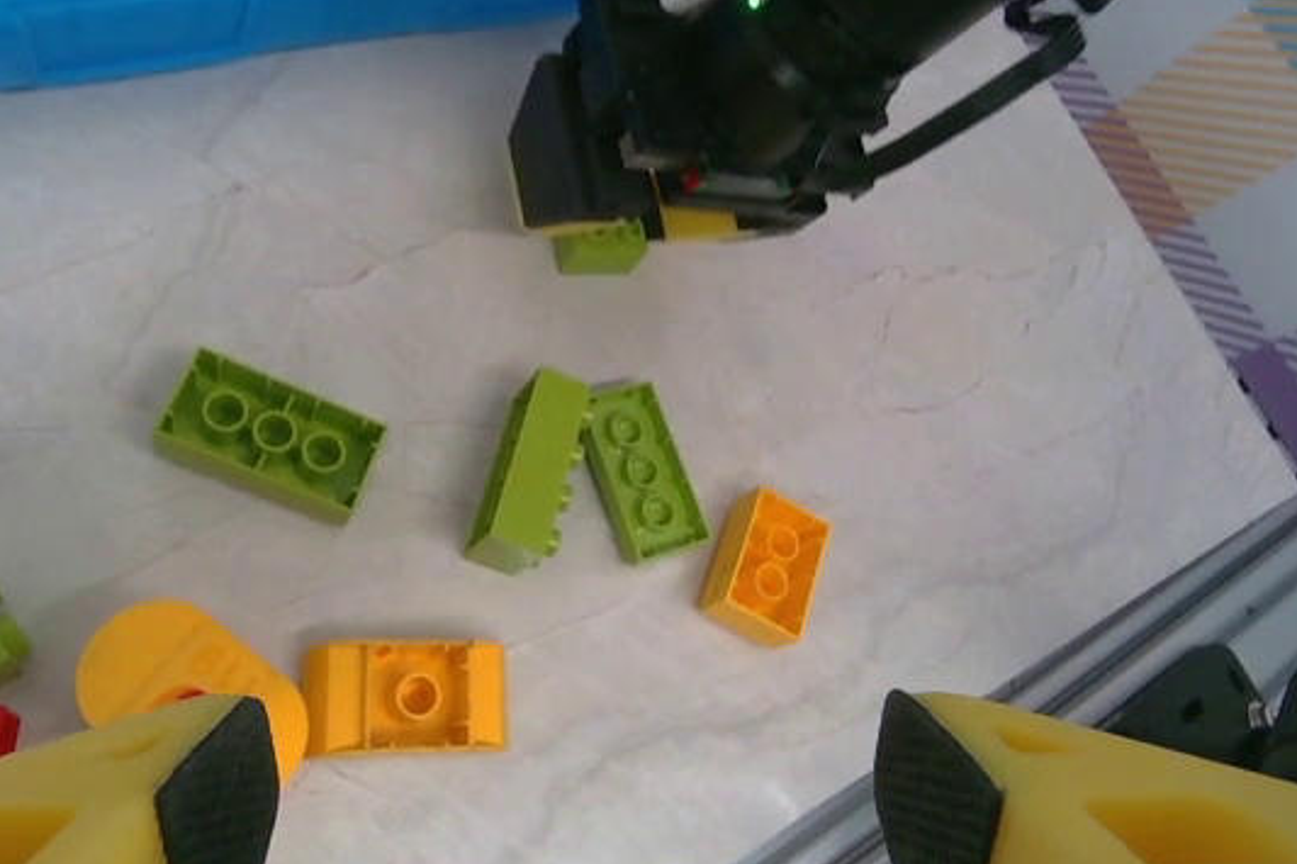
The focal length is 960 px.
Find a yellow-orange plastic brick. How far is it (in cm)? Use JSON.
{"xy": [161, 651], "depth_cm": 24.9}
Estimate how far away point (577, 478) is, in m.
0.348
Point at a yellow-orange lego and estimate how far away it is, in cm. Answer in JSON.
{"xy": [762, 578], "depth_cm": 34.4}
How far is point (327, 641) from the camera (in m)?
0.295
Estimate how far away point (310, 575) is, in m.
0.301
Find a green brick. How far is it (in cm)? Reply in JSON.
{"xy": [237, 424], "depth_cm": 28.9}
